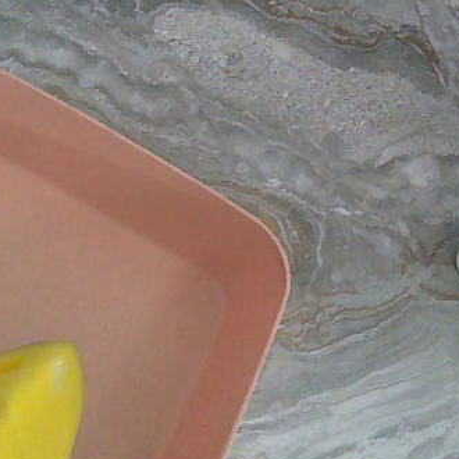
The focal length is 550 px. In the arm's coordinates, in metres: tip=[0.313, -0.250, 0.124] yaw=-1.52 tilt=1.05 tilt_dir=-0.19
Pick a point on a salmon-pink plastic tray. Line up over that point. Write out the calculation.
Salmon-pink plastic tray: pixel (249, 258)
Going straight down, the gripper lands at: (171, 432)
Error right in the image ≈ 0.017 m
Error up in the image ≈ 0.053 m
Image right, in the arm's axes = (cos(yaw), sin(yaw)) = (cos(-1.52), sin(-1.52)) = (0.051, -0.999)
Image up, in the arm's axes = (-sin(yaw), cos(yaw)) = (0.999, 0.051)
Move = error right * image right + error up * image up = 0.017 * (0.051, -0.999) + 0.053 * (0.999, 0.051) = (0.054, -0.014) m
New position = tip + move = (0.313, -0.250) + (0.054, -0.014) = (0.367, -0.264) m
Distance to move = sqrt(0.054^2 + (-0.014)^2) = 0.056 m
Lined up to begin with (within 0.02 m)? 0.056 >= 0.02, so no
